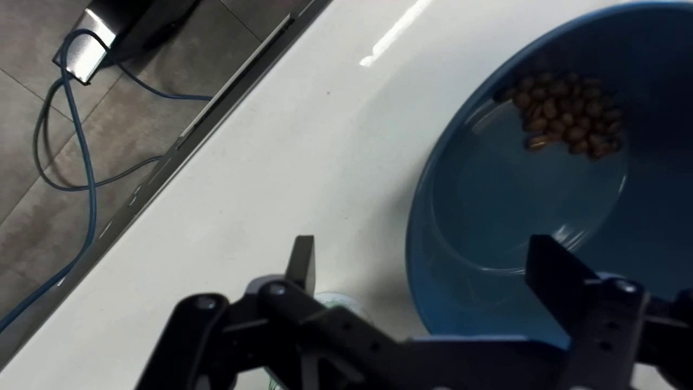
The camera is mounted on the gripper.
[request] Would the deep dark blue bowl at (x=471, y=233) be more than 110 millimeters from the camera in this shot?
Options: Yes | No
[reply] Yes
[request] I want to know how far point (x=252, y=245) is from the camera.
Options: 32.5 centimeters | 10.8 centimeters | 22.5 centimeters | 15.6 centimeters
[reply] 22.5 centimeters
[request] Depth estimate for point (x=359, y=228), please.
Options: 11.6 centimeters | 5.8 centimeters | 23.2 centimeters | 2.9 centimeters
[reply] 23.2 centimeters
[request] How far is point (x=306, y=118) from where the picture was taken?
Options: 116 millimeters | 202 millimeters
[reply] 202 millimeters
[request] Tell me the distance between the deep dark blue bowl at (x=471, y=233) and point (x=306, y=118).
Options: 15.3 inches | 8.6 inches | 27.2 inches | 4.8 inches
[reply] 4.8 inches
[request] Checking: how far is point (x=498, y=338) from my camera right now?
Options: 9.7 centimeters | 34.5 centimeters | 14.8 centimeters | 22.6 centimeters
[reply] 9.7 centimeters
